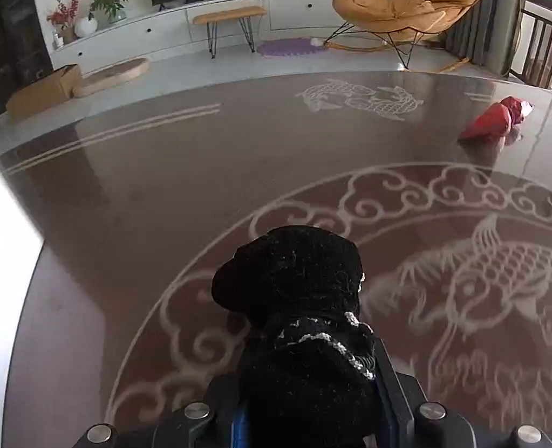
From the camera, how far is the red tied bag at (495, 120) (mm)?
212 millimetres
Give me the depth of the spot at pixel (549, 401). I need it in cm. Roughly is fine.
8 centimetres
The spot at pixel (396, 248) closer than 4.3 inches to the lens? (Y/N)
N
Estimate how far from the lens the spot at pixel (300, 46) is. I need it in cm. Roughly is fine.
202 centimetres
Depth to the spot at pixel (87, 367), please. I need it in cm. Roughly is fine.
11 centimetres
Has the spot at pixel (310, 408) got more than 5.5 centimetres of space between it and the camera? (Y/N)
Y
